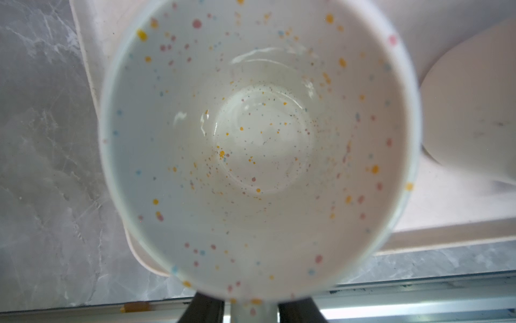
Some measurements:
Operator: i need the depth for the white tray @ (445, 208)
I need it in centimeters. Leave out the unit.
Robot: 13.2
